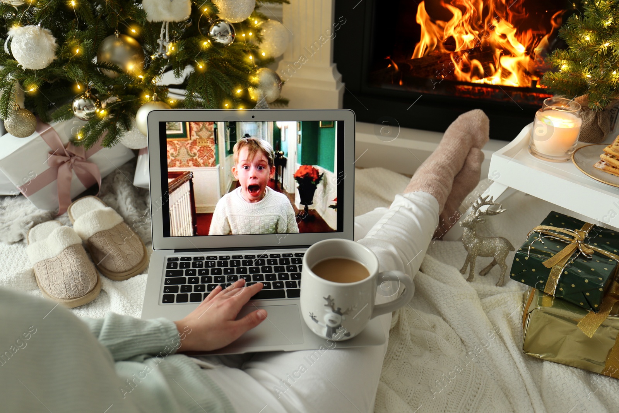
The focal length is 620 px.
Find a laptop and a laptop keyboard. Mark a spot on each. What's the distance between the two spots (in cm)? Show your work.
Laptop: at (251, 249), depth ≈ 97.6 cm
Laptop keyboard: at (228, 272), depth ≈ 93.2 cm
Difference in the image plane ≈ 4.5 cm
Depth difference = 97.6 − 93.2 = 4.4 cm
Total distance = √(difference in the image plane² + depth difference²) = √(4.5² + 4.4²) = 6.3 cm
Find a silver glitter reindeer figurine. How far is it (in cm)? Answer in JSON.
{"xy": [484, 242], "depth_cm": 113.3}
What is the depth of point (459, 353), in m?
1.003
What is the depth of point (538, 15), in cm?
147.6
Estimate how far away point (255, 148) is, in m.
0.954
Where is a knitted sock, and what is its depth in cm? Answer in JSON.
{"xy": [450, 156], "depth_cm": 128.4}
